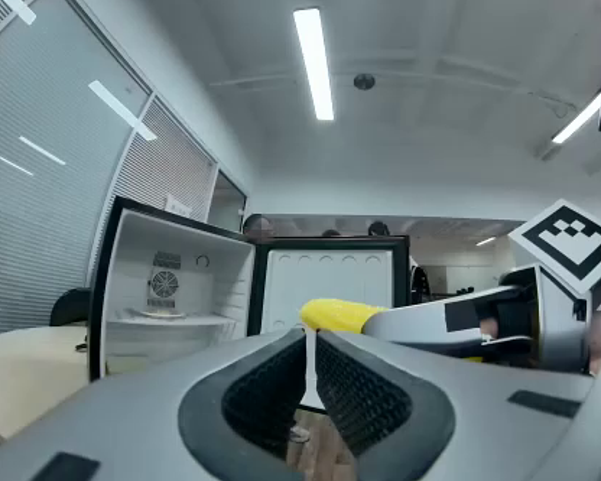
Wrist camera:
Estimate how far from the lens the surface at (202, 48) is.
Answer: 1.8 m.
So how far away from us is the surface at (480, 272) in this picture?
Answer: 3.5 m.
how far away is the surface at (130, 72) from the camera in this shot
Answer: 1.1 m.
